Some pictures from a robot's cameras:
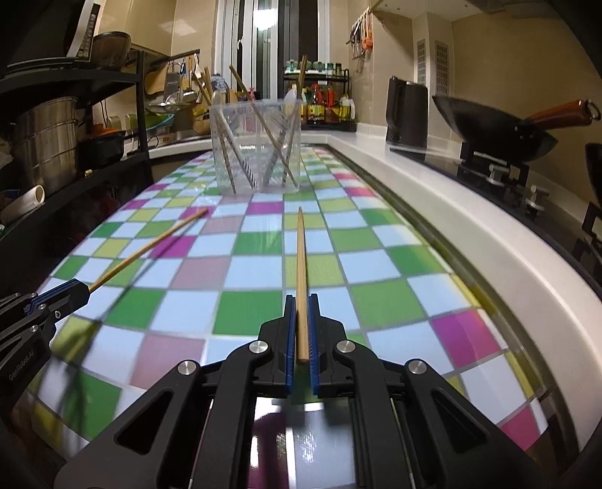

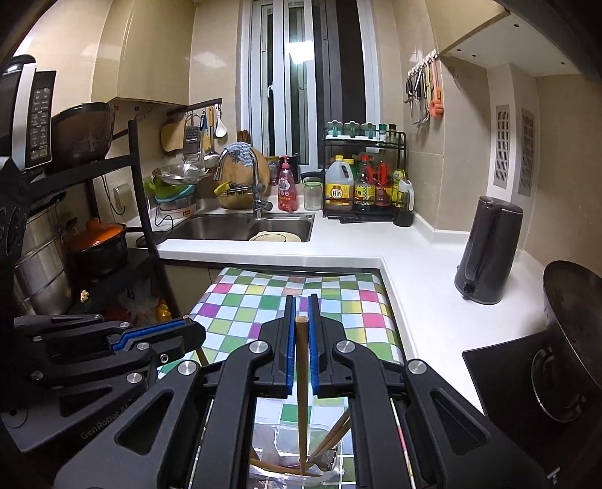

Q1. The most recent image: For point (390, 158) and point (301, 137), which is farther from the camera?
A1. That's point (301, 137).

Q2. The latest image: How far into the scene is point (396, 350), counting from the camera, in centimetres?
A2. 41.6 cm.

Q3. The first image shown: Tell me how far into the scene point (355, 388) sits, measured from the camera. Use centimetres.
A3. I'd say 6.0 cm.

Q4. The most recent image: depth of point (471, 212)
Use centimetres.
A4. It's about 68.0 cm away.

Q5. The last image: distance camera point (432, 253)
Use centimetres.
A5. Roughly 69.3 cm from the viewpoint.

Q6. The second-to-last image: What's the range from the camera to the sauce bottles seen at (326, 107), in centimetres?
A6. It's roughly 116.9 cm from the lens.

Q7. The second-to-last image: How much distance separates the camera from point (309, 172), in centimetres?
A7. About 48.8 cm from the camera.

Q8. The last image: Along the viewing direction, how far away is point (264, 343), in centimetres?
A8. I'd estimate 8.0 cm.

